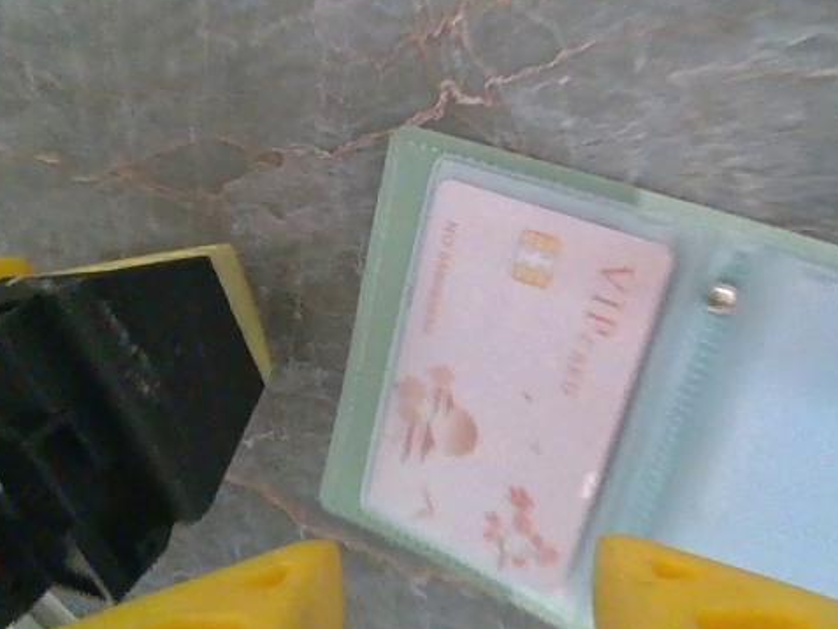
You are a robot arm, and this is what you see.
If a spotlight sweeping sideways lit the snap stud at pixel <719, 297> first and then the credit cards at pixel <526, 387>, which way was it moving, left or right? left
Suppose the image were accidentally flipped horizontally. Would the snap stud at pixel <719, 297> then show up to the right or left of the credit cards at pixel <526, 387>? left
